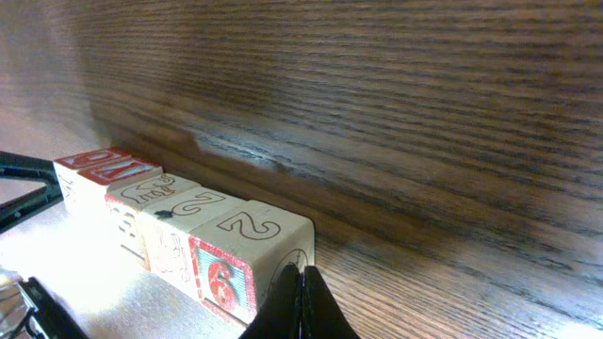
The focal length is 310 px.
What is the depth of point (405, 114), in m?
0.078
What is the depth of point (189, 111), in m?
0.129
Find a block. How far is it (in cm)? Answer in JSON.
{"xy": [258, 238], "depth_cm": 9.4}
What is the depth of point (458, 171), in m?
0.073
